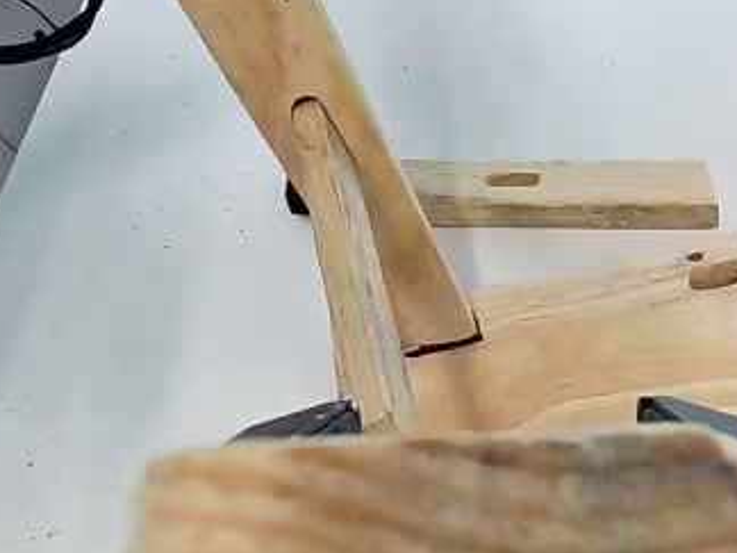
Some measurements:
Question: Tell me the distance from the camera to the spot at [26, 353]. A rough figure will do. Spell it out.
Answer: forty-one centimetres

Question: Let me know the depth of the spot at [1, 317]. A rough figure will do. Spell it out.
Answer: forty-three centimetres

Question: Farther one, the spot at [39, 504] or the spot at [89, 94]?
Answer: the spot at [89, 94]

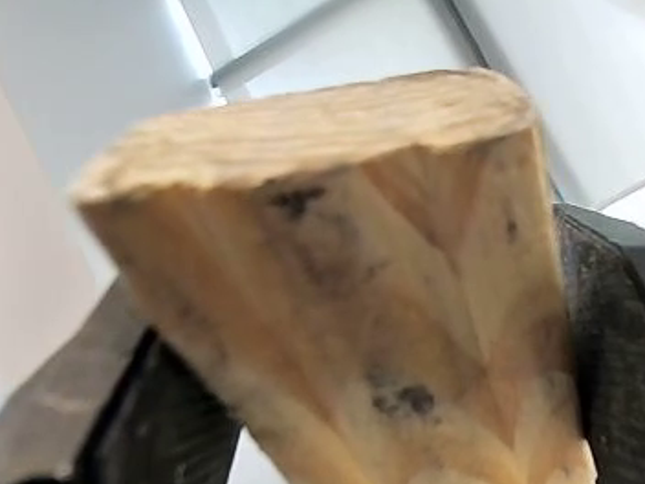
Question: Tell me the distance from the camera to the spot at [565, 415]. A rough figure will do. Spell it out.
Answer: seven centimetres

Question: Let me know the depth of the spot at [466, 303]. A rough figure will do. Spell it out.
Answer: six centimetres

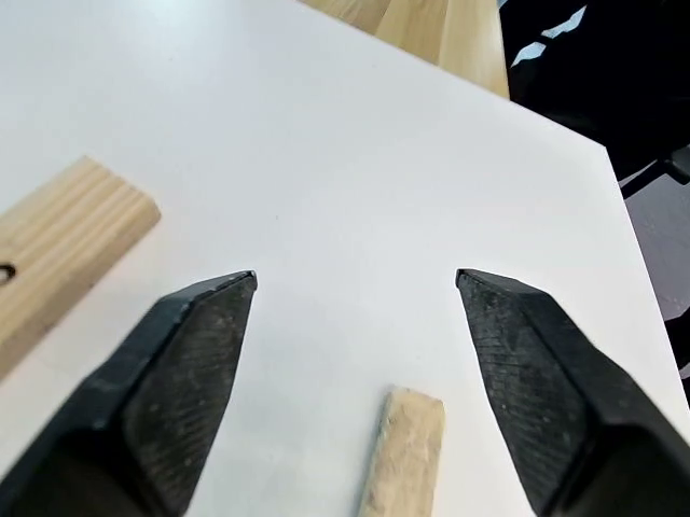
Question: Tell me the distance from the camera to the spot at [540, 488]. A rough figure will do. Spell it out.
Answer: six centimetres

Question: Let me know the depth of the spot at [672, 159]. A rough figure will do. Spell it out.
Answer: eighty-two centimetres

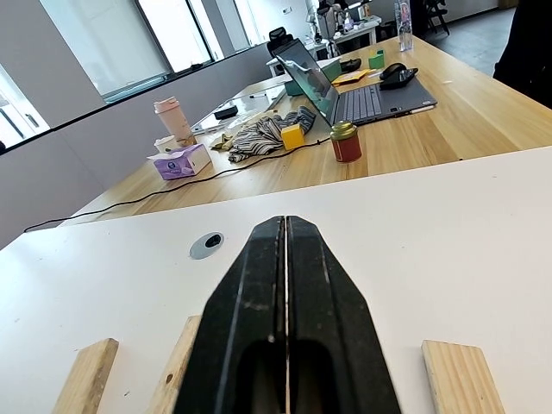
Question: Tell me the distance from the camera to the spot at [212, 159]. A rough figure will do. Spell it out.
Answer: seventy-eight centimetres

Question: Let me know the depth of the spot at [511, 359]. A rough figure will do. Spell it out.
Answer: eighteen centimetres

